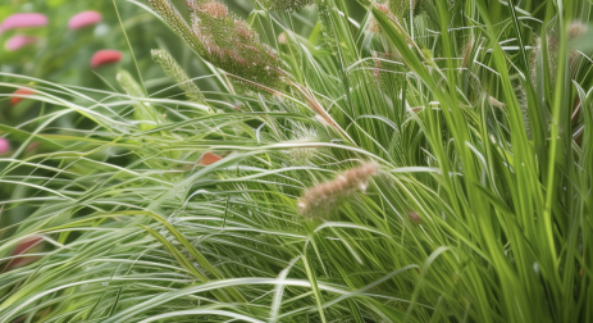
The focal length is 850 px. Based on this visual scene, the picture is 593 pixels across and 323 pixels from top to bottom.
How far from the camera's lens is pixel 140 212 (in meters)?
0.97

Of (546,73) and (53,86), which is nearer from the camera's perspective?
(546,73)

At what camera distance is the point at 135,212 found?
3.34ft

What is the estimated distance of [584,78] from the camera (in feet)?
3.91

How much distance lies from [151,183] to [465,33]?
1.69 feet

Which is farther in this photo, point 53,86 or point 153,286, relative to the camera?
point 53,86

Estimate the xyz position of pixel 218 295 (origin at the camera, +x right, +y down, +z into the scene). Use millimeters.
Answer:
(-100, 169, 1077)

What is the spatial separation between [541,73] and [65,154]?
1.90 feet

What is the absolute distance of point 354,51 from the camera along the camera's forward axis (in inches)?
45.5

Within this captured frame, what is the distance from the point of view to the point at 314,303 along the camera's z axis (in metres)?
1.07

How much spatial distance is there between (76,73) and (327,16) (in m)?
0.98

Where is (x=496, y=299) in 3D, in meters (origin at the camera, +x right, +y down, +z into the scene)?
(0.20, 0.14, 0.94)

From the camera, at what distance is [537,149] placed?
0.94 m

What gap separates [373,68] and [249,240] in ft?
0.91

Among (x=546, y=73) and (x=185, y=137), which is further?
(x=185, y=137)

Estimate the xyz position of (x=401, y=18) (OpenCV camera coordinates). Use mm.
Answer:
(130, -180, 1088)

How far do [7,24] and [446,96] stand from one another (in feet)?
4.59

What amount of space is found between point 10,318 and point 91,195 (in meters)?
0.18

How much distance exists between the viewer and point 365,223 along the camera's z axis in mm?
1103

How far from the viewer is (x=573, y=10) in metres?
1.21

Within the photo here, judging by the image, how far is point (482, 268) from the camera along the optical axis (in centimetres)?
94
